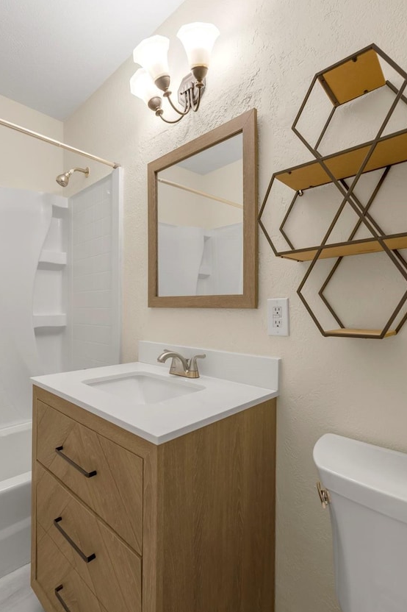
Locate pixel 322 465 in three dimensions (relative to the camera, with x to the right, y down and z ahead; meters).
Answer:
(0.28, 0.37, 0.77)

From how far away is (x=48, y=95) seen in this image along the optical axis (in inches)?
81.1

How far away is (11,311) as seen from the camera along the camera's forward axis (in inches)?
80.2

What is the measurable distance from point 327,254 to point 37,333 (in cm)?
198

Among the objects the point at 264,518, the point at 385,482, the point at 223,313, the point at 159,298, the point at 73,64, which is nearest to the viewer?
the point at 385,482

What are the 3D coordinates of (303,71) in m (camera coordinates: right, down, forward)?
(0.31, -0.72, 1.01)

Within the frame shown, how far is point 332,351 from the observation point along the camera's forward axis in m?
0.95

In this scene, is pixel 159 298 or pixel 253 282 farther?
pixel 159 298

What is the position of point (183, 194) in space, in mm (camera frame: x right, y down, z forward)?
(-86, -475, 1409)

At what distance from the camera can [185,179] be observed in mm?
1392

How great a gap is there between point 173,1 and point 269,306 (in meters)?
1.41

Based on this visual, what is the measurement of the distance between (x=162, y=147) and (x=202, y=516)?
1.43m

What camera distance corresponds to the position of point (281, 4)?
1.07 meters

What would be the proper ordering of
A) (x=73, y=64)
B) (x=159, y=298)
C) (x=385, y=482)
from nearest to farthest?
(x=385, y=482), (x=159, y=298), (x=73, y=64)

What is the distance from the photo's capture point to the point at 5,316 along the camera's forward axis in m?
2.02

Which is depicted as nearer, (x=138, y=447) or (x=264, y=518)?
(x=138, y=447)

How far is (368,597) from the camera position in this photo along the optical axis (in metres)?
0.72

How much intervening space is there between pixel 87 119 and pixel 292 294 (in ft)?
6.11

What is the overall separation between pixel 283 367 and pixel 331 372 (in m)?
0.16

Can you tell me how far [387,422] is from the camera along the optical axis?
848mm

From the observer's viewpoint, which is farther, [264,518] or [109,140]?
[109,140]

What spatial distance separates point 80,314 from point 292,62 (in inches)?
68.3

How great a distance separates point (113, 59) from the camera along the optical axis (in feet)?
5.79
